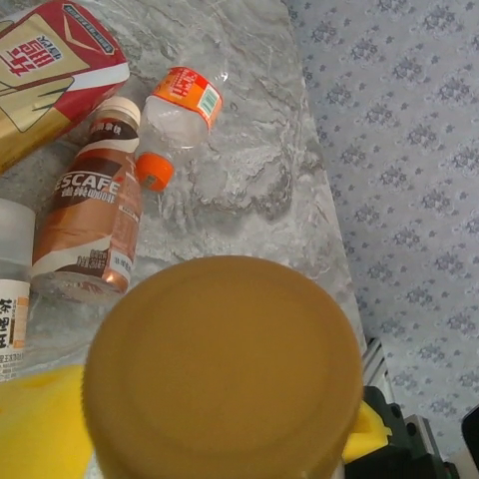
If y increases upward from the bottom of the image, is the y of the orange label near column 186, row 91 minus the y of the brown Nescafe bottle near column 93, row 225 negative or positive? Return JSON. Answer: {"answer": "positive"}
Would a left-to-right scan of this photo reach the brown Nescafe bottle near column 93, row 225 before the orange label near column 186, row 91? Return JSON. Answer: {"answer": "yes"}
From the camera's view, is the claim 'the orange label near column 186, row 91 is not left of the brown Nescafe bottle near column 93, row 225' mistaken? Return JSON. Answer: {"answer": "no"}
